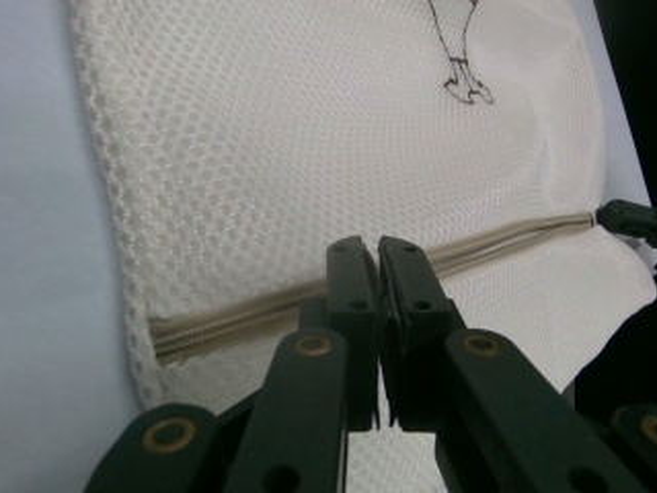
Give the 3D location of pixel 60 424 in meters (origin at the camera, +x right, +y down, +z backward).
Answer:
(-0.062, 0.041, -0.102)

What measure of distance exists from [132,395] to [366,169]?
0.388ft

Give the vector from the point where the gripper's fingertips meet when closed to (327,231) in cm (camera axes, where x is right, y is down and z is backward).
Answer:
(-0.5, -0.1, -5.4)

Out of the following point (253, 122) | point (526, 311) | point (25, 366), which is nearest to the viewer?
point (25, 366)

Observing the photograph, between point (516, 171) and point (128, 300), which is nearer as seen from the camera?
point (128, 300)

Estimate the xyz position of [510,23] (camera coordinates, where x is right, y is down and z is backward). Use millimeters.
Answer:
(122, -150, -297)

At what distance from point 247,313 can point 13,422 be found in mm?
62

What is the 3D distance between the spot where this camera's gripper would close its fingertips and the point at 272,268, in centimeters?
4.2

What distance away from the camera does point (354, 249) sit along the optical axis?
112 mm

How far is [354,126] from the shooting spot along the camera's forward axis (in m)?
0.182

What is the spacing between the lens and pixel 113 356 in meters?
0.112

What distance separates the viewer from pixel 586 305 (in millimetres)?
297

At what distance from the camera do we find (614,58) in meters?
0.526

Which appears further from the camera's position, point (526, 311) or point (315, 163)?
point (526, 311)

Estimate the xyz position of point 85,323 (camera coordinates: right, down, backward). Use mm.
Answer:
(-60, 19, -109)

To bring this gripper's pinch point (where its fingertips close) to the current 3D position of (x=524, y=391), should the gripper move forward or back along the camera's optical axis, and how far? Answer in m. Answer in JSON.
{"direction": "back", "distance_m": 0.047}

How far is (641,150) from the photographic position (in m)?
0.523

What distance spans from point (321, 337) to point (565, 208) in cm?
29.5

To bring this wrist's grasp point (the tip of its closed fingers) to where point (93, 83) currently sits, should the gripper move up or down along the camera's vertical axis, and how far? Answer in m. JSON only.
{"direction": "up", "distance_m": 0.039}

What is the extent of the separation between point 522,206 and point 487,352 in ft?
0.735

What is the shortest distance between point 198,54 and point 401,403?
12.0 centimetres

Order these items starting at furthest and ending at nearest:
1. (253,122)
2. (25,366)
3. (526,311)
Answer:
(526,311) > (253,122) > (25,366)

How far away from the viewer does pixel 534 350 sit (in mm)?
254

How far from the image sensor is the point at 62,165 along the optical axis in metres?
0.111

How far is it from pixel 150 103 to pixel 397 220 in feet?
0.342

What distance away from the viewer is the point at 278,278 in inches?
5.44
